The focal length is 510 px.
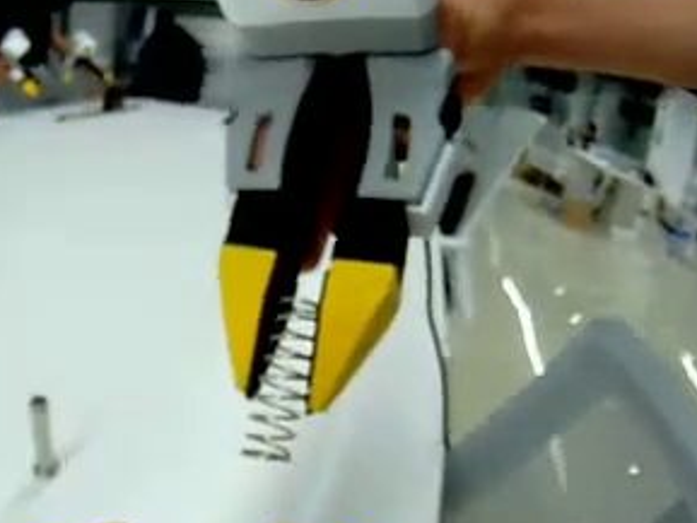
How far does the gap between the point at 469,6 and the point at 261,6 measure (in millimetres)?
110

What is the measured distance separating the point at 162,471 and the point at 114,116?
1.318 metres

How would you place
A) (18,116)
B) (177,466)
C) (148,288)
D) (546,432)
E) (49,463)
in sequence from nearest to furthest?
(49,463) → (177,466) → (546,432) → (148,288) → (18,116)

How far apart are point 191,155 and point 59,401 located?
0.820 metres

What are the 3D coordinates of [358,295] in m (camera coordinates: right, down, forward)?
(0.003, 0.010, 0.151)

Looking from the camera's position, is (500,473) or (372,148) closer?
(372,148)

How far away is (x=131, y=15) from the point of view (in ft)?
10.296

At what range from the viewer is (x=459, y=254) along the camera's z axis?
1.093 metres

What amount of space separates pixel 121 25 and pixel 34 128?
2634 millimetres

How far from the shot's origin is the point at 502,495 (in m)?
0.323

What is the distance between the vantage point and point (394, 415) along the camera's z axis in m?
0.401

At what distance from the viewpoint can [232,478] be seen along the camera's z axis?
11.67 inches

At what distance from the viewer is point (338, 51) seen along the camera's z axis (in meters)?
0.180

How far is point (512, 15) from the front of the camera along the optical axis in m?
0.245

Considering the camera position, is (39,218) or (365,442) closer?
(365,442)

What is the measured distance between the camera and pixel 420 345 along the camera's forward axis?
51.8cm

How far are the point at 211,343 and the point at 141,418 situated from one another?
0.383 feet

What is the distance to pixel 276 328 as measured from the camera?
0.533 feet

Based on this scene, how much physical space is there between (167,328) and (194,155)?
2.317 feet

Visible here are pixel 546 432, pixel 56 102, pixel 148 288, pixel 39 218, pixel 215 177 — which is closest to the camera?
pixel 546 432

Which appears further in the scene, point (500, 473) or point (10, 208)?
point (10, 208)

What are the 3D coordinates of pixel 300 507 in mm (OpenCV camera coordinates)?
(-23, 150, 290)

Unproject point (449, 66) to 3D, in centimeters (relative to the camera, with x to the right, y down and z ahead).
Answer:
(4.0, -6.9, 17.6)
